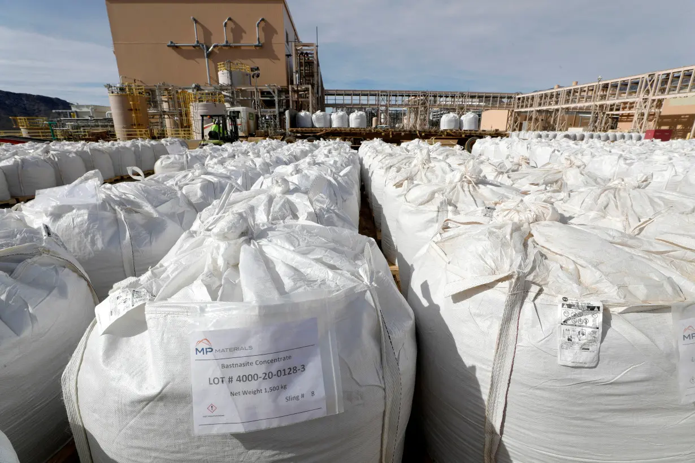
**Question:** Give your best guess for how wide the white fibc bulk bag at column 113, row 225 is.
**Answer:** I'd put it at 1.0 m.

